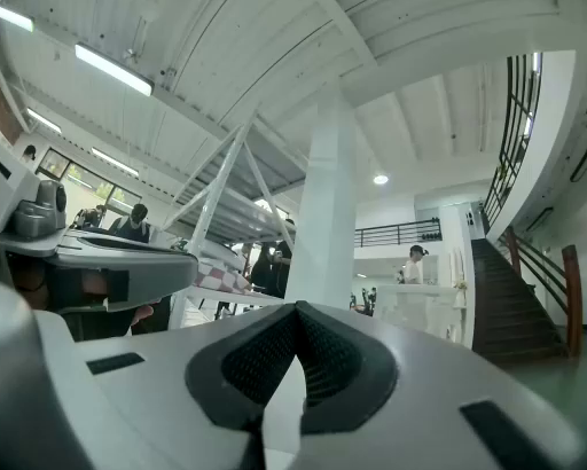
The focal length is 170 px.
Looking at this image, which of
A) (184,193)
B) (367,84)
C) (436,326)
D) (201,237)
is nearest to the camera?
(201,237)

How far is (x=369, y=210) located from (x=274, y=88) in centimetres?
551.2

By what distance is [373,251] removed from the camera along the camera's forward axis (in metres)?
5.730

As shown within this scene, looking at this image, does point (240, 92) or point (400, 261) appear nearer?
point (240, 92)

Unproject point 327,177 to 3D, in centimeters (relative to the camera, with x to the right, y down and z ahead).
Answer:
(18.0, -30.5, 87.3)

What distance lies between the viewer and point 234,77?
1.311 meters

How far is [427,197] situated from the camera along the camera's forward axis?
15.767ft

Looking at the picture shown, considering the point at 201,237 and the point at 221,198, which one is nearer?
the point at 201,237

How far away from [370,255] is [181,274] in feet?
20.759

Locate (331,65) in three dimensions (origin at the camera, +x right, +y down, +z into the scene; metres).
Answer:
(0.348, -1.508, 1.118)

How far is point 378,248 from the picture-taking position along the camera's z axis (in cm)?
563.9

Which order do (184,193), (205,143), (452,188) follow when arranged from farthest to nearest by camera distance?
(452,188) → (205,143) → (184,193)

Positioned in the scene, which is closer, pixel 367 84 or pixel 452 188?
pixel 367 84

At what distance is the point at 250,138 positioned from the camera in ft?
2.964

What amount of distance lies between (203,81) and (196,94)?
0.715 ft

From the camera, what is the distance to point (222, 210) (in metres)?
0.962

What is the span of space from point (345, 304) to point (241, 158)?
3.640 feet

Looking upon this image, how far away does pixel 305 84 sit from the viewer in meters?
1.339

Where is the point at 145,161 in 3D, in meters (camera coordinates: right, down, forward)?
(-3.002, -1.415, 2.655)

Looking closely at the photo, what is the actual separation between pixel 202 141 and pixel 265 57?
5.423 feet

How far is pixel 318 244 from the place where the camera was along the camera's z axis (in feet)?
2.527

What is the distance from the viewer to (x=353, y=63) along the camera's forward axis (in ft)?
3.443

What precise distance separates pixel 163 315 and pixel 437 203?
6602 millimetres
